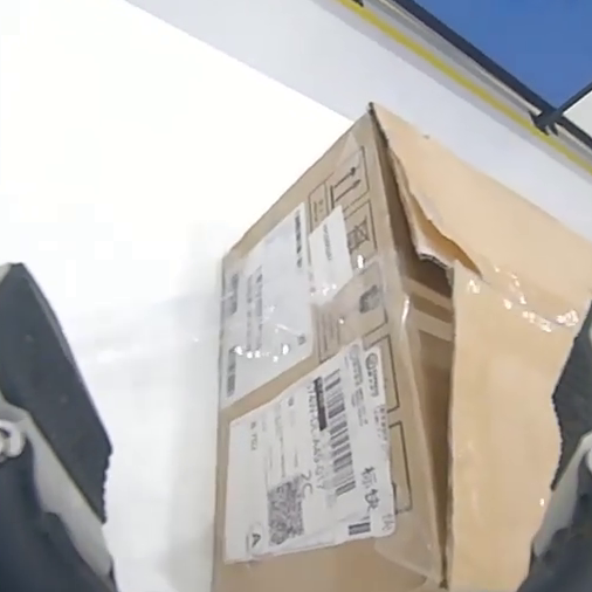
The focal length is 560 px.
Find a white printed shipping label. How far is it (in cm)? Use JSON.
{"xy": [308, 460], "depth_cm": 25.4}
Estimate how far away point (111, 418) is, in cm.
30.2
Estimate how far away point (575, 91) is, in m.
2.993
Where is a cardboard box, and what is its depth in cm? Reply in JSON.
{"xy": [401, 310], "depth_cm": 23.9}
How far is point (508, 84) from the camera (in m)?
2.946
